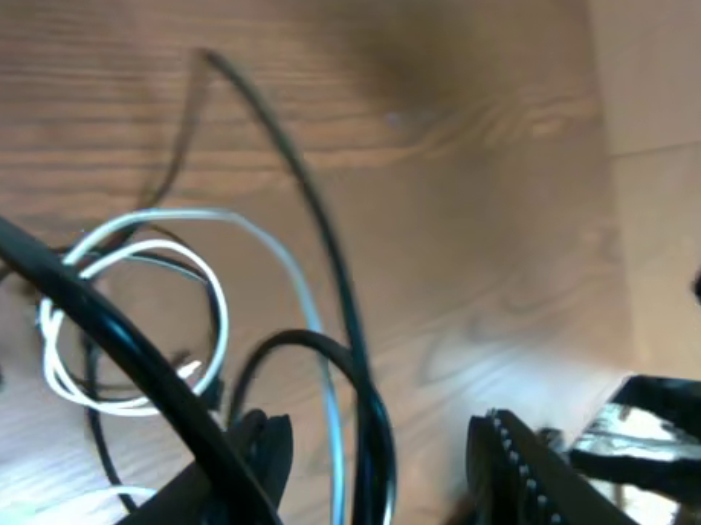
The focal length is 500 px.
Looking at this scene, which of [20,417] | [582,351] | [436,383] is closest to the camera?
[20,417]

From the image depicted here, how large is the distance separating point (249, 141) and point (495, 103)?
1.171 feet

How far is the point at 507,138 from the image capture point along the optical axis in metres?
0.621

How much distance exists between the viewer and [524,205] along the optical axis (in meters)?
0.644

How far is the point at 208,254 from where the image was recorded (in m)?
0.355

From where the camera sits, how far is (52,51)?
0.296m

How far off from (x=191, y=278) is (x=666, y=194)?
0.787 meters

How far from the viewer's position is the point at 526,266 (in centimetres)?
64.1

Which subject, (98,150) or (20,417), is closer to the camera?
(20,417)

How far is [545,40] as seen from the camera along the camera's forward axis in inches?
27.55

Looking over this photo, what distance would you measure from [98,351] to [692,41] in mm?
866

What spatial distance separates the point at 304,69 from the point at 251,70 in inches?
2.04

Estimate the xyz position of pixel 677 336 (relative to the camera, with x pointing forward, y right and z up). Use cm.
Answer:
(84.6, 58.4, -13.3)

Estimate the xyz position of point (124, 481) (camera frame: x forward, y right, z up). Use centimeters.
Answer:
(31.3, -13.9, -13.6)

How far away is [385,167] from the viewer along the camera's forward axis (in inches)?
18.65

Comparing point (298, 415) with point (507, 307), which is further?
point (507, 307)

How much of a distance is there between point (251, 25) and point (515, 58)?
402 millimetres

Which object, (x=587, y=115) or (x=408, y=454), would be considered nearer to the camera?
(x=408, y=454)

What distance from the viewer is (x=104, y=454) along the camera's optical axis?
0.307 m

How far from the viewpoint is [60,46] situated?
29.9 cm

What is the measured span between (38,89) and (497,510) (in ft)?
1.057

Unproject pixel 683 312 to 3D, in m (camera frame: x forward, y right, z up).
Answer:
(0.825, 0.581, -0.087)

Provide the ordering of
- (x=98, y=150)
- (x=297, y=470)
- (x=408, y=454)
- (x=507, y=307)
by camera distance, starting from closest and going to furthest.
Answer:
1. (x=98, y=150)
2. (x=297, y=470)
3. (x=408, y=454)
4. (x=507, y=307)
